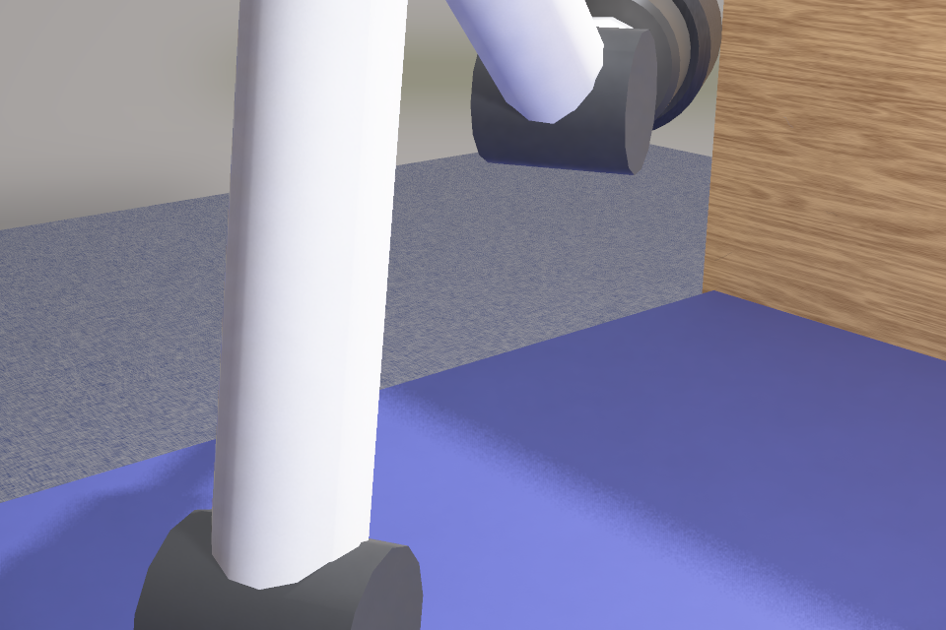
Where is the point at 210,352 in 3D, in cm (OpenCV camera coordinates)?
(-72.5, 10.5, 346.8)

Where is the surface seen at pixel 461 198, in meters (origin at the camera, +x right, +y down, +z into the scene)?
(-0.047, -0.483, 5.196)

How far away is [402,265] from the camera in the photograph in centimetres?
428.1

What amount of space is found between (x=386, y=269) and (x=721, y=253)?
735 mm

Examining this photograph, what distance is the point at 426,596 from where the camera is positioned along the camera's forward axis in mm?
588

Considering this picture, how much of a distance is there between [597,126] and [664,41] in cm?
9.9

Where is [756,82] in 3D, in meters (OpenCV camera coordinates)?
(0.217, -0.179, 0.963)

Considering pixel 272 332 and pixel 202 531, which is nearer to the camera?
pixel 272 332

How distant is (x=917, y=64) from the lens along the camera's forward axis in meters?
0.859

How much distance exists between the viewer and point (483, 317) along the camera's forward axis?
377.7cm

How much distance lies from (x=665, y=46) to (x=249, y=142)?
0.275 m

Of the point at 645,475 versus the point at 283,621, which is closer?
the point at 283,621

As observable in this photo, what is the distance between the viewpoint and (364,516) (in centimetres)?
32.8

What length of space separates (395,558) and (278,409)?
0.053 m

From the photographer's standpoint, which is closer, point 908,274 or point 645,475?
point 645,475

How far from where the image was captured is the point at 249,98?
0.305 meters

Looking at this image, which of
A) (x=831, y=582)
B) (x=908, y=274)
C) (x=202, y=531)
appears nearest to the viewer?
(x=202, y=531)

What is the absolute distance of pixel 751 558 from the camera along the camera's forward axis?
62.5cm

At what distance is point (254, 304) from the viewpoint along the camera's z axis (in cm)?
30.8

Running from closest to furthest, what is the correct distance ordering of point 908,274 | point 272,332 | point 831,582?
point 272,332 → point 831,582 → point 908,274

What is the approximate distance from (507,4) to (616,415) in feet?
1.422

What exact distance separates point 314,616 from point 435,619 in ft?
0.884

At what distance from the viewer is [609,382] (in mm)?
843
